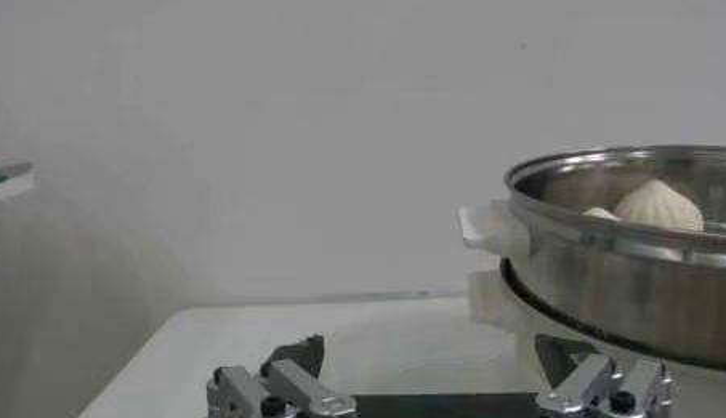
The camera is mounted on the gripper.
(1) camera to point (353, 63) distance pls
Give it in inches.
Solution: Approx. 26.4 in.
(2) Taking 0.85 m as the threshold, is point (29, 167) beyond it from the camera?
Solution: Nope.
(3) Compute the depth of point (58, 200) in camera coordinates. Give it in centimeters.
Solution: Approx. 75.6 cm.
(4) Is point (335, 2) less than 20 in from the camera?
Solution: Nope.
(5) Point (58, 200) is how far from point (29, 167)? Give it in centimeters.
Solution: Approx. 11.3 cm.
